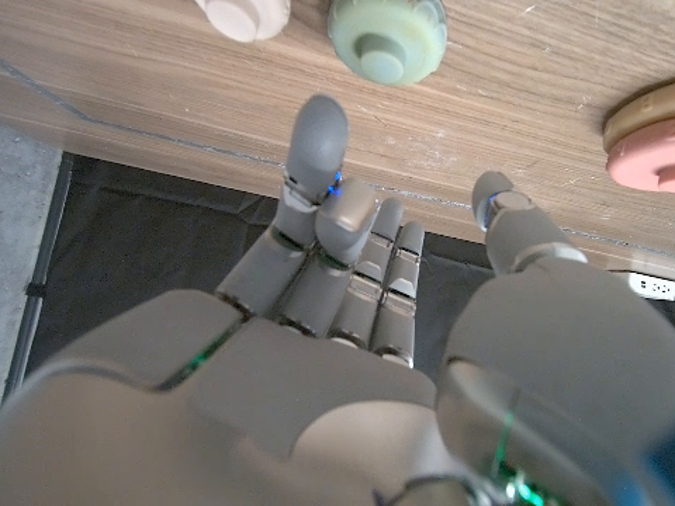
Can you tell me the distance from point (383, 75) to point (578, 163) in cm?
21.8

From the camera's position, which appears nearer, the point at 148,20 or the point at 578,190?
the point at 148,20

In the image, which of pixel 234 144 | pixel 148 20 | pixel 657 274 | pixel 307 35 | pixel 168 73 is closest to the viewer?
pixel 307 35

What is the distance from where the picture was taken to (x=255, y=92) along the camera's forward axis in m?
0.29

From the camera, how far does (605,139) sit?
200mm

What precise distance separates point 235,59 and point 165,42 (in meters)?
0.05

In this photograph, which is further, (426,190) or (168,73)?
(426,190)

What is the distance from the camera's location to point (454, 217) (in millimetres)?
543

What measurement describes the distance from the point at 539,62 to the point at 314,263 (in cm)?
18.0

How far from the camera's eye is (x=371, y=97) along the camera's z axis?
9.96 inches

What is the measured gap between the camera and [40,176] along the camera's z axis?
2.306 ft

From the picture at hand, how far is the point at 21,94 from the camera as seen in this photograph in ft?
1.43

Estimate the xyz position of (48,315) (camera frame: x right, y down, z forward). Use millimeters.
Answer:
(-599, 123, 730)

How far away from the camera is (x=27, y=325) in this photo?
720 millimetres

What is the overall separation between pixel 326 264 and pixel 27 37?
1.166 feet

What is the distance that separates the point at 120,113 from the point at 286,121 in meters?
0.23

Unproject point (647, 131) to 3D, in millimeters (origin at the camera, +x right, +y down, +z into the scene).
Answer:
(184, -67, 168)

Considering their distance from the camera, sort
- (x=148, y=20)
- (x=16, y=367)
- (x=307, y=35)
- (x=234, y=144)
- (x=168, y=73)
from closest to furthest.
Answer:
1. (x=307, y=35)
2. (x=148, y=20)
3. (x=168, y=73)
4. (x=234, y=144)
5. (x=16, y=367)

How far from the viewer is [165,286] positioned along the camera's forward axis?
724 millimetres

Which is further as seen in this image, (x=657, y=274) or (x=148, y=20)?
(x=657, y=274)

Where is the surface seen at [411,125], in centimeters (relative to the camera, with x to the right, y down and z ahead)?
(6.8, -10.6, 28.0)

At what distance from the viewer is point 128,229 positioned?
73.1cm

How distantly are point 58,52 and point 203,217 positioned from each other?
1.415 feet
